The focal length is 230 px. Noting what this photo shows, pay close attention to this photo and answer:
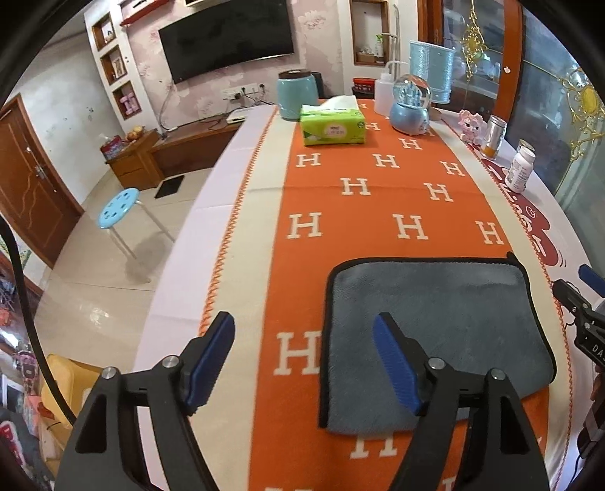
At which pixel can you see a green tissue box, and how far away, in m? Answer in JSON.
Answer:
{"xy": [333, 127], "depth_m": 0.415}

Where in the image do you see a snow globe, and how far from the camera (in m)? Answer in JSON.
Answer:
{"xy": [410, 106], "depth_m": 0.417}

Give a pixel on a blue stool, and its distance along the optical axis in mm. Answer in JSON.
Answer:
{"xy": [117, 210], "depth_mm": 947}

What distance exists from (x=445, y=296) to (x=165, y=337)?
34.1 cm

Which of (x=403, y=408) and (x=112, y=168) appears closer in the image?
(x=403, y=408)

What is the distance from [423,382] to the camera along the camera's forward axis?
65 mm

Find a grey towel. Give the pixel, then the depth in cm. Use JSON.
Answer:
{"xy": [446, 332], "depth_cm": 20.2}

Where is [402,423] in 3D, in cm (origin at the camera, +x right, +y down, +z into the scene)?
(8.8, 14.5, 14.8)

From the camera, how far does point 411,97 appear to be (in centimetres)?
40.5

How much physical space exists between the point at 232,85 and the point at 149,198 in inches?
50.03

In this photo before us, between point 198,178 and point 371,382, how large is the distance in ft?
6.74

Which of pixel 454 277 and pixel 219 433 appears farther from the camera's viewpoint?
pixel 454 277

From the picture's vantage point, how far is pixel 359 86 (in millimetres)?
1270

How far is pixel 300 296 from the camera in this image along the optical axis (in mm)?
260

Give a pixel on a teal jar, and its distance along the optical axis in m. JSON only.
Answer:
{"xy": [295, 94], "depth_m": 0.491}

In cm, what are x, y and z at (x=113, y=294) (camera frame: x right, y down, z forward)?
(-130.7, 26.5, 121.6)

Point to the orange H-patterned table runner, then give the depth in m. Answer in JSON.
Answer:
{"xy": [378, 196], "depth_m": 0.342}

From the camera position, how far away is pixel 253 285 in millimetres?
275

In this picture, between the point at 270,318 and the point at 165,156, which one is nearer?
the point at 270,318

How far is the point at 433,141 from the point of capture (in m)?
0.45

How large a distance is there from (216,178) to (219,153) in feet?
5.22

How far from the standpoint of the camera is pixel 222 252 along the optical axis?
31.2cm

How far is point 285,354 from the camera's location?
22.3cm
